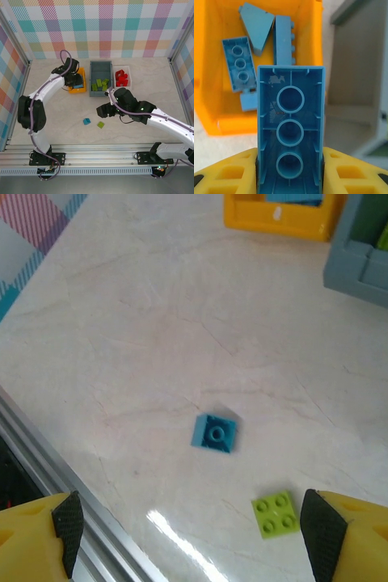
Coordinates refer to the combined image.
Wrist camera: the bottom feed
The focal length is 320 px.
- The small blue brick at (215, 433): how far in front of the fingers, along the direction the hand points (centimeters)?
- Approx. 18.8 centimeters.
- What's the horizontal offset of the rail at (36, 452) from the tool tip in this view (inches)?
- 8.0 inches to the left.
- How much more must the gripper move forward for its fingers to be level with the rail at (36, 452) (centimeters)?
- Approx. 27.3 centimeters.
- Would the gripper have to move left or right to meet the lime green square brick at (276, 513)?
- Right.
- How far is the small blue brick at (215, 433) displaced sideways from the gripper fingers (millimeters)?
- 26 millimeters to the right.
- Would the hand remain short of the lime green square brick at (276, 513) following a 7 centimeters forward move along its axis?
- Yep.
